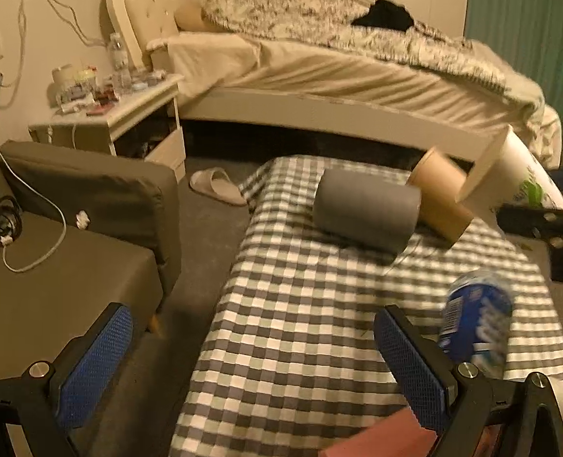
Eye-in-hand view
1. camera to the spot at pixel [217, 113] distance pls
approx. 1.142 m
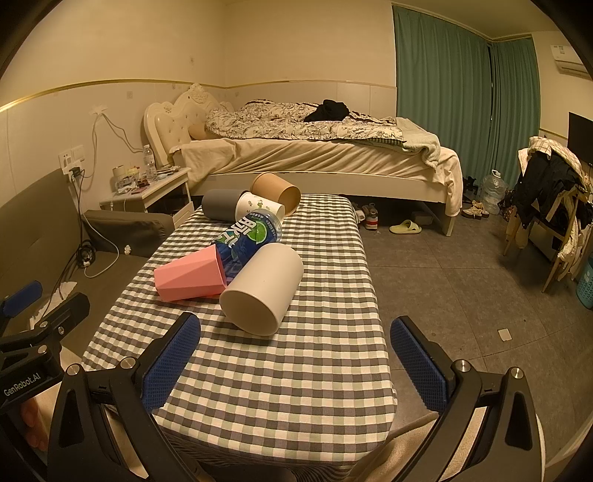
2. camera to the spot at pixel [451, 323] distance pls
approx. 0.789 m
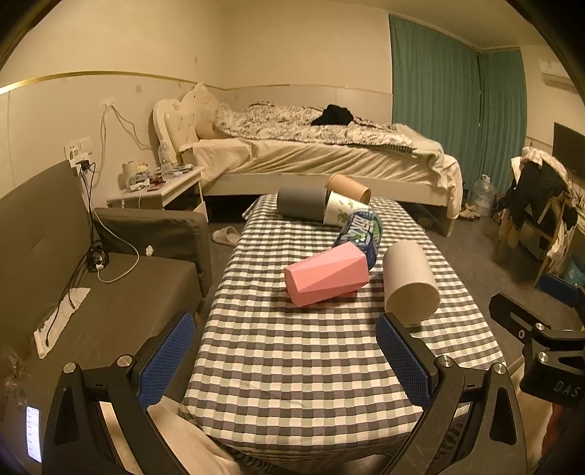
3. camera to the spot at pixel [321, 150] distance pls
approx. 1.210 m
